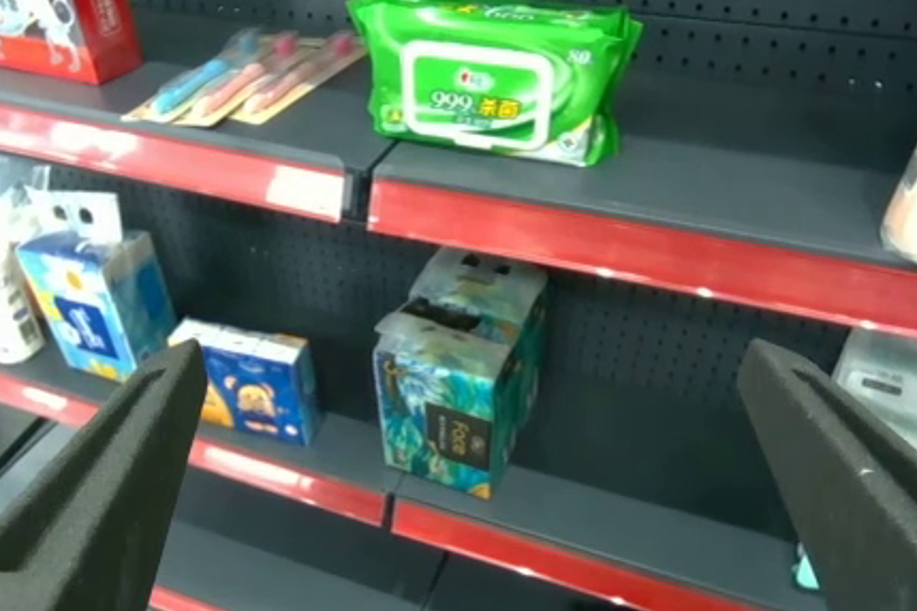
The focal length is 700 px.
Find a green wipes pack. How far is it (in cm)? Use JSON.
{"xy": [499, 71], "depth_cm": 50.2}
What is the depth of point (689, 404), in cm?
87.1
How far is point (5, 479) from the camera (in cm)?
119.0
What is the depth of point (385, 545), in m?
1.132
